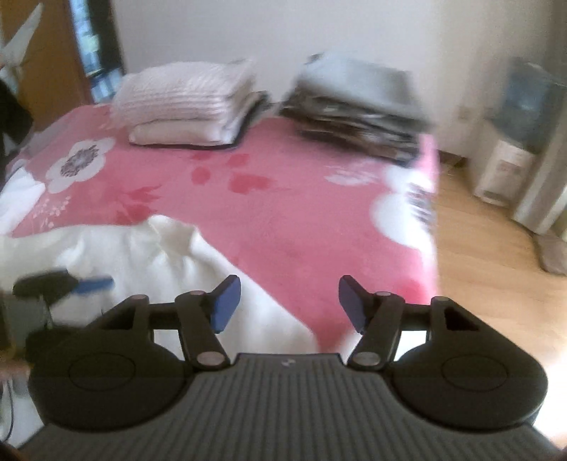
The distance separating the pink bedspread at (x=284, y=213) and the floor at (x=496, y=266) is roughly 102.2 cm.
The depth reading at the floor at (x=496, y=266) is 84.7 cm.
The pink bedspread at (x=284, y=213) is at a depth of 38.2 cm.
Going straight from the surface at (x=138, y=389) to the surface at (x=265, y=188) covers 39.2 cm.
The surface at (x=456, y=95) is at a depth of 102.5 cm.
